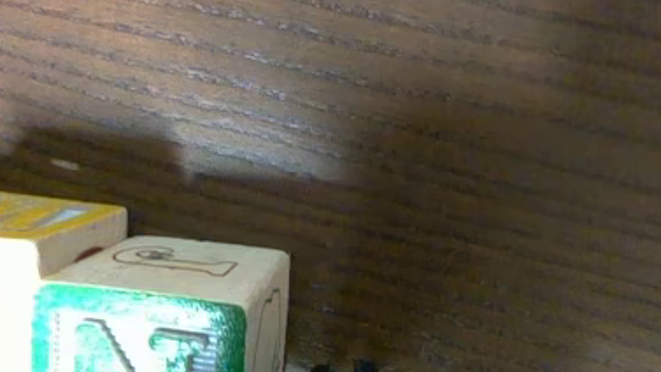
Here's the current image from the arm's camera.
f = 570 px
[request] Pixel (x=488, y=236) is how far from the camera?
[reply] Approximately 9.6 cm.
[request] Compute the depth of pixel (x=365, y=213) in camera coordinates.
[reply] Approximately 9.8 cm.
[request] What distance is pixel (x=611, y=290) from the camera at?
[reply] Approximately 9.4 cm.
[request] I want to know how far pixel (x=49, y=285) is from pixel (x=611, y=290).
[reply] Approximately 8.6 cm.
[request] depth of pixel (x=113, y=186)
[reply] Approximately 10.3 cm.
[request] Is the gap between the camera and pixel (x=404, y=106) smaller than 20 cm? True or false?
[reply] True.
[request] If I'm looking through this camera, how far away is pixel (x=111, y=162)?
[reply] Approximately 10.3 cm.
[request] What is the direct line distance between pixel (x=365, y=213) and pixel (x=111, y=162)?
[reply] Approximately 4.7 cm.
